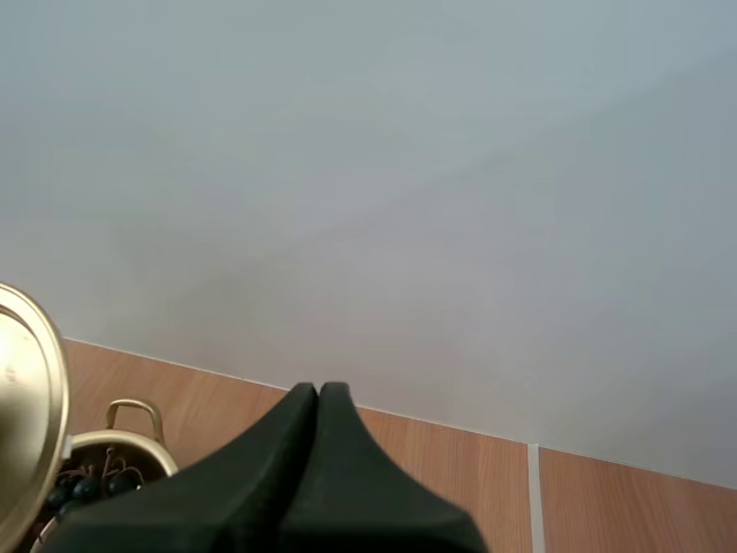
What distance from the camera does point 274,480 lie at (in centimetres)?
6.8

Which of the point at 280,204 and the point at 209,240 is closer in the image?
the point at 280,204

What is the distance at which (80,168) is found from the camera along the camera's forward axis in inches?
14.65

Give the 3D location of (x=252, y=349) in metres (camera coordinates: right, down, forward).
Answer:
(-0.133, 0.077, 0.500)

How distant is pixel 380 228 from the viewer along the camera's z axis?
35.0 cm

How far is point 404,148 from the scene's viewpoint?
30.1 centimetres

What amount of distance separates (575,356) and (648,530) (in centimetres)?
21.4

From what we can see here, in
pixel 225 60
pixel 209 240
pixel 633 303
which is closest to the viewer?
pixel 225 60

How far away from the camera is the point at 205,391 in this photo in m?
0.53

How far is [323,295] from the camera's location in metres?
0.41

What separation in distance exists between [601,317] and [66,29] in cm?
44.4

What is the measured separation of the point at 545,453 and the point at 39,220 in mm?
580

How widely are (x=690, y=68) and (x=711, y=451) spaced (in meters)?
0.40

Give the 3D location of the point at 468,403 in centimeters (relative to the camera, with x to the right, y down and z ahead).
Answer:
(10.4, 13.3, 48.2)

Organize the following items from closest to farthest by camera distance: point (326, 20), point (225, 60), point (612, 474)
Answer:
point (326, 20) → point (225, 60) → point (612, 474)

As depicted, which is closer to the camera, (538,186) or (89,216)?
(538,186)

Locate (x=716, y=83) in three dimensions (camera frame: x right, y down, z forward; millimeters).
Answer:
(186, -106, 238)

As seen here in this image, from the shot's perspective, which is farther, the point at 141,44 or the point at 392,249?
the point at 392,249

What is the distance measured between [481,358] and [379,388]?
12.8 cm

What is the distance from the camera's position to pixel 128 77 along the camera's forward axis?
0.31 metres

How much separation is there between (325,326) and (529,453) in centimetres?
27.4

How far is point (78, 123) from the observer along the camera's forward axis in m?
0.34

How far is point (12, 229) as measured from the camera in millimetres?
444
